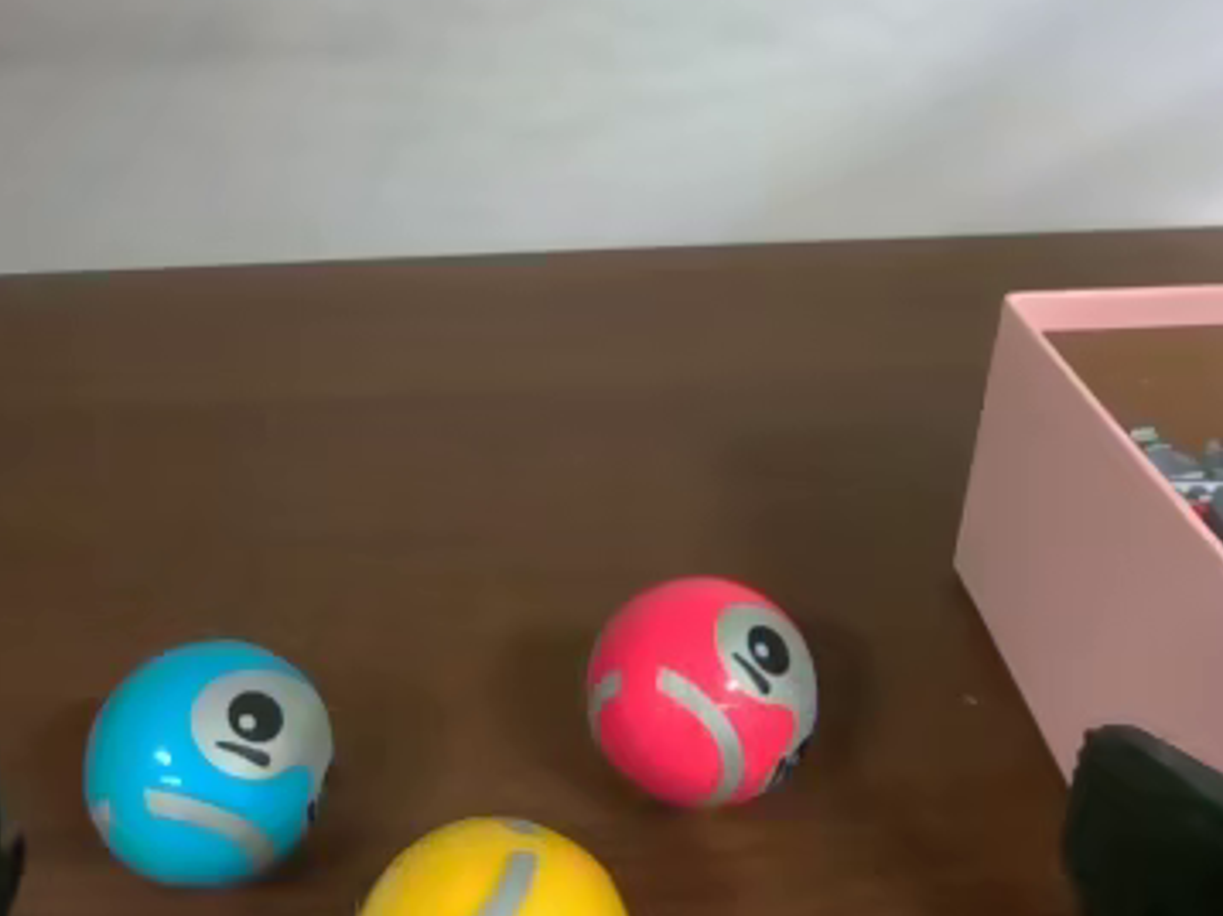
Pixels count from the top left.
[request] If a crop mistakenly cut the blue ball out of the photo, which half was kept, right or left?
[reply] Right
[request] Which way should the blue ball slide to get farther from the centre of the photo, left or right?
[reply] Left
